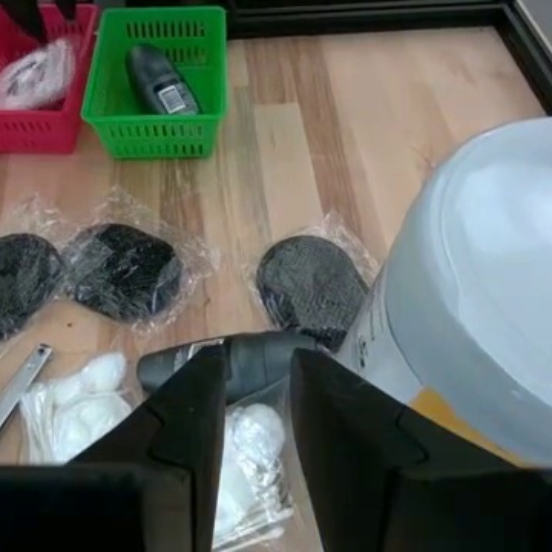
A stop to keep the dark round toiletry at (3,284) from being dragged toward the gripper should go on which side of the dark round toiletry, left or right, in the camera's view?
right
Swinging the camera left or right: which one points it more away from the dark round toiletry?
right
